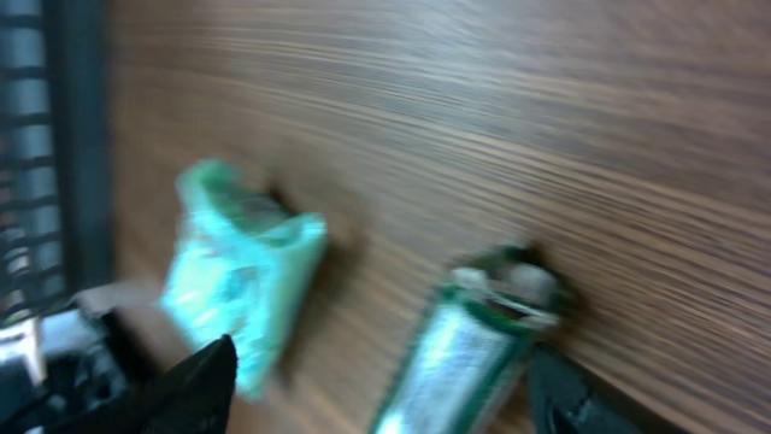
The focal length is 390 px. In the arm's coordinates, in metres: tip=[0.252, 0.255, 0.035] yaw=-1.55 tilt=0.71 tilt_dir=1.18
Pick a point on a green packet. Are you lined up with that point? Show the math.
Green packet: pixel (249, 247)
Where the gripper would land, going straight down: (415, 337)
Error right in the image ≈ -0.083 m
Error up in the image ≈ 0.011 m
Image right, in the arm's axes = (cos(yaw), sin(yaw)) = (cos(-1.55), sin(-1.55)) = (0.021, -1.000)
Image up, in the arm's axes = (-sin(yaw), cos(yaw)) = (1.000, 0.021)
Move = error right · image right + error up · image up = -0.083 · (0.021, -1.000) + 0.011 · (1.000, 0.021) = (0.009, 0.083) m
Goal = tip + move = (0.252, 0.255) + (0.009, 0.083) = (0.261, 0.338) m
Length of the move = √(0.009² + 0.083²) = 0.083 m
Lined up (within 0.02 m)? 0.083 ≥ 0.02, so no
